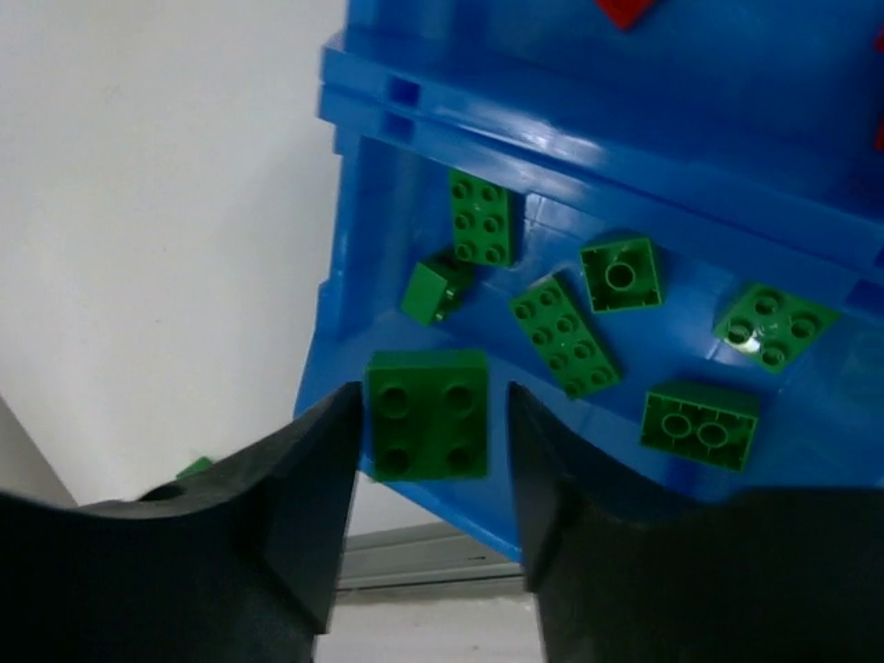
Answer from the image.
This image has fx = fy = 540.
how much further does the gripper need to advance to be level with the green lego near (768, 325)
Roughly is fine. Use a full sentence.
Only counting the approach direction, the green lego near (768, 325) is forward of the fingertip plane by 63 mm.
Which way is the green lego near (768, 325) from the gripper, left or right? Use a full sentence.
Relative to my fingers, the green lego near (768, 325) is on my right.
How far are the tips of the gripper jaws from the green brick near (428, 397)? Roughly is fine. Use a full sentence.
From the end effector fingertips to the green brick near (428, 397) it is 15 mm.
